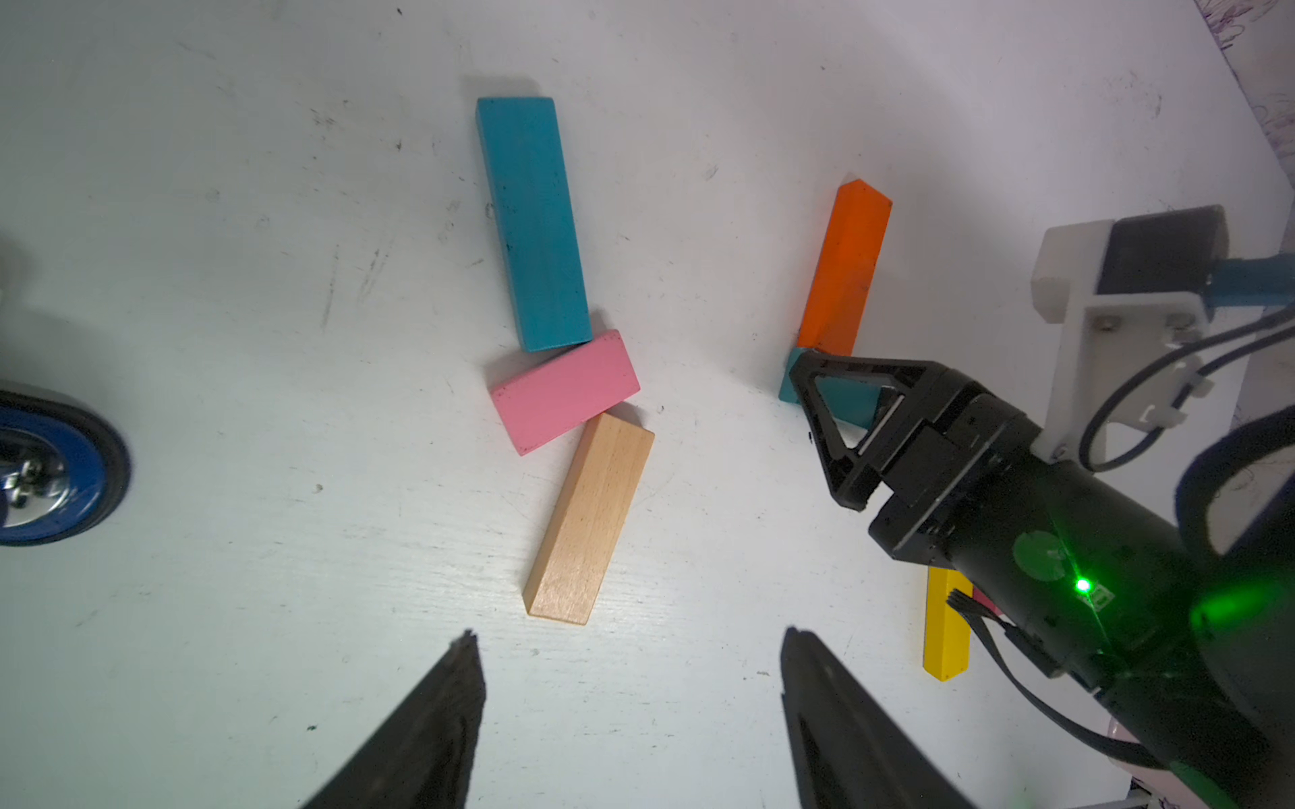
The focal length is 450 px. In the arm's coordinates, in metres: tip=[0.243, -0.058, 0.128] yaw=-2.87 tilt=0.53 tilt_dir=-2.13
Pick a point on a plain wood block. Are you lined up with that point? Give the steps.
Plain wood block: at (587, 519)
Going straight down, the gripper lands at: (535, 487)
Error right in the picture ≈ 0.020 m
Error up in the picture ≈ -0.013 m
Picture right, in the arm's axes = (cos(yaw), sin(yaw)) = (cos(-2.87), sin(-2.87)) = (-0.963, -0.268)
Picture up, in the arm's axes = (-sin(yaw), cos(yaw)) = (0.268, -0.963)
Move = error right × picture right + error up × picture up = 0.020 × (-0.963, -0.268) + (-0.013) × (0.268, -0.963) = (-0.023, 0.007) m
New position = tip + move = (0.243, -0.058) + (-0.023, 0.007) = (0.220, -0.051) m
Length of the move = √((-0.023)² + 0.007²) = 0.024 m
Lined up (within 0.02 m)? 0.024 ≥ 0.02, so no
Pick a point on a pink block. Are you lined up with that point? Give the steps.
Pink block: at (563, 393)
Going straight down, the gripper lands at: (535, 487)
Error right in the picture ≈ 0.010 m
Error up in the picture ≈ 0.041 m
Picture right, in the arm's axes = (cos(yaw), sin(yaw)) = (cos(-2.87), sin(-2.87)) = (-0.963, -0.268)
Picture up, in the arm's axes = (-sin(yaw), cos(yaw)) = (0.268, -0.963)
Move = error right × picture right + error up × picture up = 0.010 × (-0.963, -0.268) + 0.041 × (0.268, -0.963) = (0.001, -0.042) m
New position = tip + move = (0.243, -0.058) + (0.001, -0.042) = (0.244, -0.100) m
Length of the move = √(0.001² + (-0.042)²) = 0.042 m
Lined up (within 0.02 m)? 0.042 ≥ 0.02, so no
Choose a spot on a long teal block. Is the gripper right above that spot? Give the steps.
Long teal block: at (532, 224)
Going straight down, the gripper lands at: (535, 487)
Error right in the picture ≈ 0.000 m
Error up in the picture ≈ 0.103 m
Picture right, in the arm's axes = (cos(yaw), sin(yaw)) = (cos(-2.87), sin(-2.87)) = (-0.963, -0.268)
Picture up, in the arm's axes = (-sin(yaw), cos(yaw)) = (0.268, -0.963)
Move = error right × picture right + error up × picture up = 0.000 × (-0.963, -0.268) + 0.103 × (0.268, -0.963) = (0.028, -0.099) m
New position = tip + move = (0.243, -0.058) + (0.028, -0.099) = (0.271, -0.157) m
Length of the move = √(0.028² + (-0.099)²) = 0.103 m
Lined up (within 0.02 m)? 0.103 ≥ 0.02, so no
